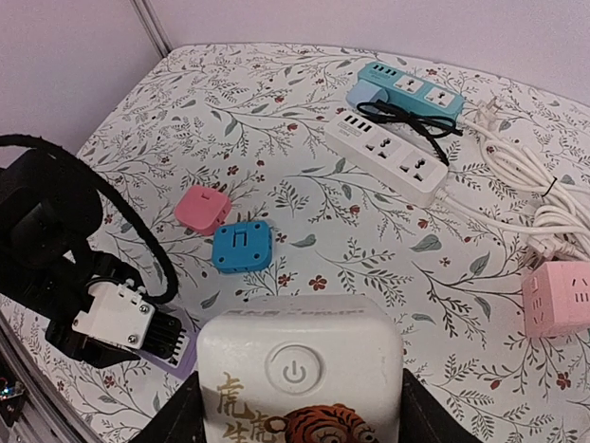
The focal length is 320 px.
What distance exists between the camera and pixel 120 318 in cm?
21.3

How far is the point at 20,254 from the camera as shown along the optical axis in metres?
0.157

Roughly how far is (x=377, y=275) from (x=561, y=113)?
1.339 feet

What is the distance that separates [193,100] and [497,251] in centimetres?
53.0

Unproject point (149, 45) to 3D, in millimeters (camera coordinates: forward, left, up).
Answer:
(678, 368, 445)

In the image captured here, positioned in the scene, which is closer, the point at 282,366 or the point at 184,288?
the point at 282,366

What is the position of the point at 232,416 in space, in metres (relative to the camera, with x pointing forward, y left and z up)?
(0.077, 0.017, -0.053)

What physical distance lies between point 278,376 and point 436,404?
0.137 ft

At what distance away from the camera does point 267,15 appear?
541mm

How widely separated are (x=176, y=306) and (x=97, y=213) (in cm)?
17.6

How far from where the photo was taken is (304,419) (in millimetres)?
74

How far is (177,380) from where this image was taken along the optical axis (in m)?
0.295

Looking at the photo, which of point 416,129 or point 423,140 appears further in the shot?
point 423,140

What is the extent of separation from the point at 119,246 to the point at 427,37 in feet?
1.882

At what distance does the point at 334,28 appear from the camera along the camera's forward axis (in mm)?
513

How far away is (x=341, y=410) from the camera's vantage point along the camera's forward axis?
7.4 cm

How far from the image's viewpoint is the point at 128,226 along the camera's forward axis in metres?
0.416

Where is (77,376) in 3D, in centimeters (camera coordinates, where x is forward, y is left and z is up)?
(31.3, 27.5, -19.5)

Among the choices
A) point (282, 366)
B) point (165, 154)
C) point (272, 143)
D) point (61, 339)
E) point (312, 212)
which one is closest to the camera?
point (282, 366)

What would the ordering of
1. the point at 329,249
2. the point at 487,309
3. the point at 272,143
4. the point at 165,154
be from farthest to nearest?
the point at 165,154 → the point at 272,143 → the point at 329,249 → the point at 487,309

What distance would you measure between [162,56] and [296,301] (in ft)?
2.750

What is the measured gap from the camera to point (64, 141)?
564 millimetres

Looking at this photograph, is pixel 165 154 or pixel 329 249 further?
pixel 165 154
